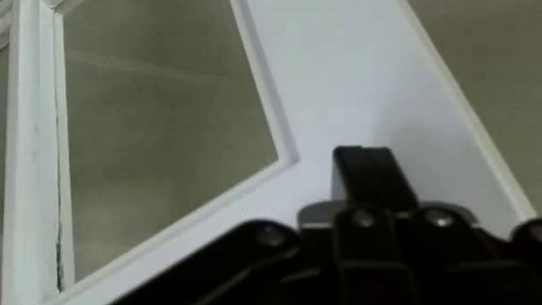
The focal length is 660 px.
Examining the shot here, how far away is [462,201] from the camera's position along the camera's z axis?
166 millimetres

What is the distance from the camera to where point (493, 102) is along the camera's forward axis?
1.995ft

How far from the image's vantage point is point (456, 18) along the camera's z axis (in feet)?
2.197

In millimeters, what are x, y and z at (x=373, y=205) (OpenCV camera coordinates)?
(21, 11, 135)

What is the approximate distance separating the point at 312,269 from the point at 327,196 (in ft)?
0.201

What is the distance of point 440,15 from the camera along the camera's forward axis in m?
0.675

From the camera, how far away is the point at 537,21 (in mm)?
659

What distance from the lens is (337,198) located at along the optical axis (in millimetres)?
155

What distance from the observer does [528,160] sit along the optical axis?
0.574 m

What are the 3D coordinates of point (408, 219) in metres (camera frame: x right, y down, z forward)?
(0.027, 0.013, 0.131)

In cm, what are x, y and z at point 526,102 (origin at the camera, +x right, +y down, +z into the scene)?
(23.1, -4.6, 60.5)

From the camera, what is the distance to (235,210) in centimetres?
20.0

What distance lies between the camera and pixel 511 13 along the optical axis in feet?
2.192
